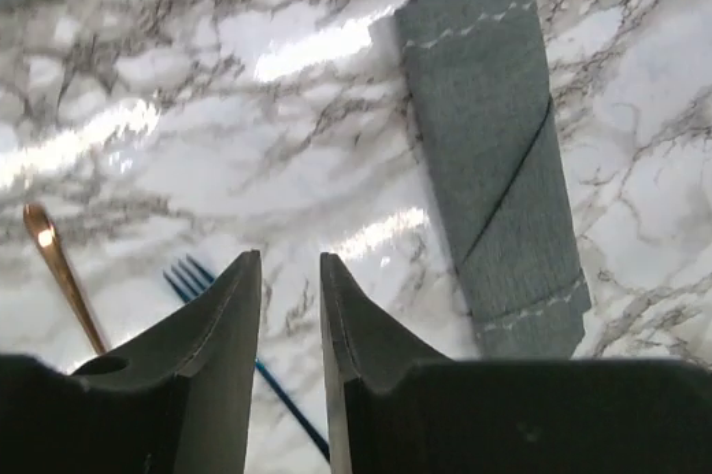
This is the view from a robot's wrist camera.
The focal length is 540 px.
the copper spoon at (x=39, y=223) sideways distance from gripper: Left: 14.0 centimeters
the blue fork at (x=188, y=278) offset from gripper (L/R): Left: 6.5 centimeters
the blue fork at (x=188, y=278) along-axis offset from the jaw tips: 8.1 centimeters
